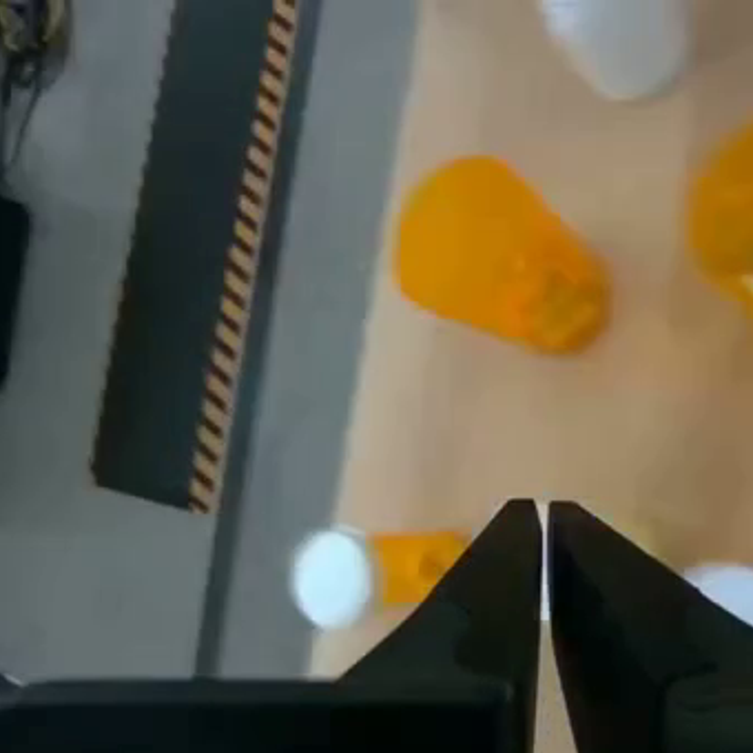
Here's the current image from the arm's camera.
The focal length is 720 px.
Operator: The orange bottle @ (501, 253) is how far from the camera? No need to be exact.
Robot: ~19 centimeters
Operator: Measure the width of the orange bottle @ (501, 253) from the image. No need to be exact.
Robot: ~4 centimeters
